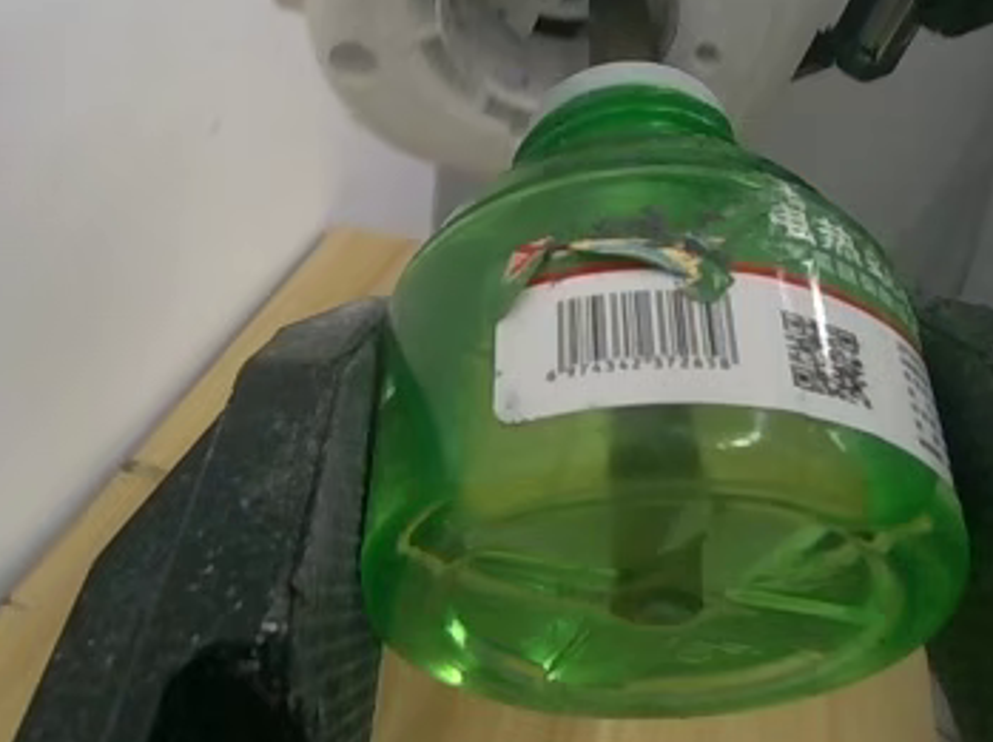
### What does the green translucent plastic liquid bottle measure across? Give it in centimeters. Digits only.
3.6

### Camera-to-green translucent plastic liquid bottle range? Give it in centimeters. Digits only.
6.4

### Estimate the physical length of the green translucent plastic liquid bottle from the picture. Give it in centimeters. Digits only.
5.2

